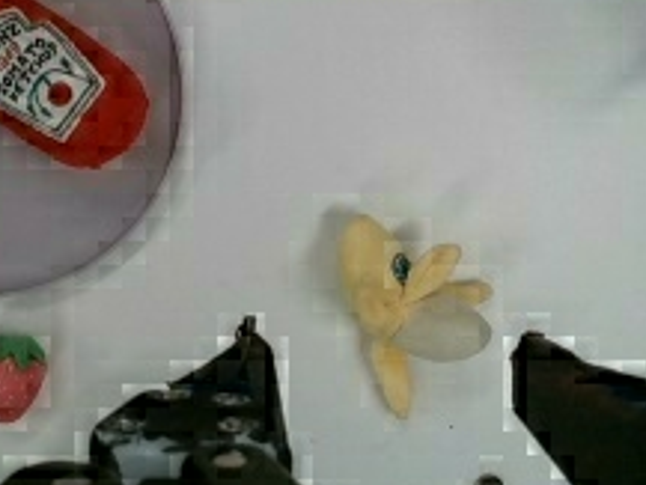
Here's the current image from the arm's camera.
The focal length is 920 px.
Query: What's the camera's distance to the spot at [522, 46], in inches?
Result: about 23.5 in
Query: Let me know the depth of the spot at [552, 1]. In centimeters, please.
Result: about 59.9 cm
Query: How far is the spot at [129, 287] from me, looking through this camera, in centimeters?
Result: about 57.2 cm
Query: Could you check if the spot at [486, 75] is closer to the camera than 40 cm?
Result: no
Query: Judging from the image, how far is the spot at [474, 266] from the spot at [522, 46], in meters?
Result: about 0.143 m
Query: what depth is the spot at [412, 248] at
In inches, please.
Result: about 23.3 in
